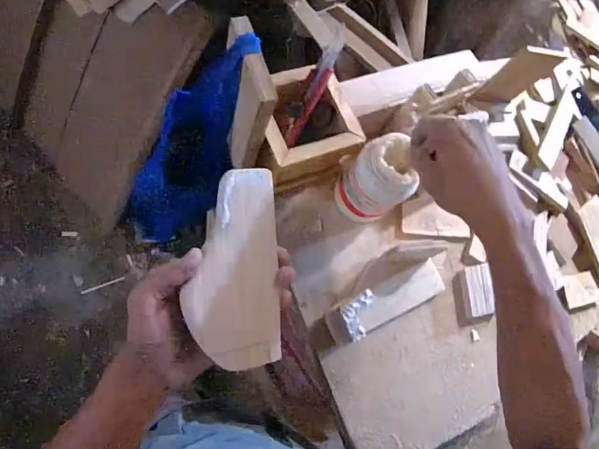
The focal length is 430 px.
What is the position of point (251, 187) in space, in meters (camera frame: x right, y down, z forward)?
(-0.038, -0.029, 0.339)

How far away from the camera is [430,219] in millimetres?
587

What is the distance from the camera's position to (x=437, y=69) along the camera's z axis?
1.877 ft

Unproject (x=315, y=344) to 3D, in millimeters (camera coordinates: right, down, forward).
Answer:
(20, 150, 526)

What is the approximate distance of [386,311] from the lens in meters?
0.553

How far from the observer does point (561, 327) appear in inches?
12.30

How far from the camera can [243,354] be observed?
0.345 meters

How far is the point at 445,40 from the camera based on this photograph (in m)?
1.217

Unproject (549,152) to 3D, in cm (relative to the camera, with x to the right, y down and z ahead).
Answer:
(41.6, -11.0, 62.5)

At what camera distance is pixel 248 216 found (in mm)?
338

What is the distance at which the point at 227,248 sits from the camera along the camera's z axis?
328 mm

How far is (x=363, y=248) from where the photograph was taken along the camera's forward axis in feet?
1.840
